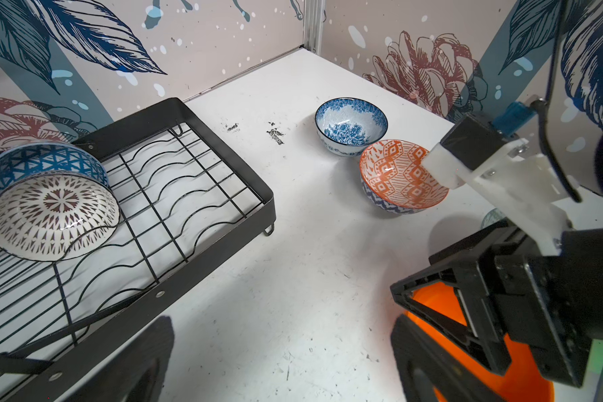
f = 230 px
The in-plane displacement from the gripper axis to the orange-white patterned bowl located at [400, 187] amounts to 19.1 centimetres right and 5.9 centimetres down.
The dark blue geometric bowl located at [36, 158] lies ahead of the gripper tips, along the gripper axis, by 19.9 centimetres.
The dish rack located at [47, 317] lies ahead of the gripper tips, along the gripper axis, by 11.0 centimetres.
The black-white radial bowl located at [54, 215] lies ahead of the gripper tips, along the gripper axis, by 19.9 centimetres.
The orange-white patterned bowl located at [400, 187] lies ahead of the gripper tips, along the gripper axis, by 25.6 centimetres.
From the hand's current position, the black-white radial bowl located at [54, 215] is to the left.
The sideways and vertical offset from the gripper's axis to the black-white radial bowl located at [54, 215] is 29.5 centimetres left and 6.8 centimetres down.
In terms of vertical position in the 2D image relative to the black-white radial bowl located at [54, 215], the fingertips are further down.
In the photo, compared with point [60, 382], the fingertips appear higher.
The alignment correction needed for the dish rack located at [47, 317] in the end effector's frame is 25.7 centimetres left and 13.8 centimetres down.
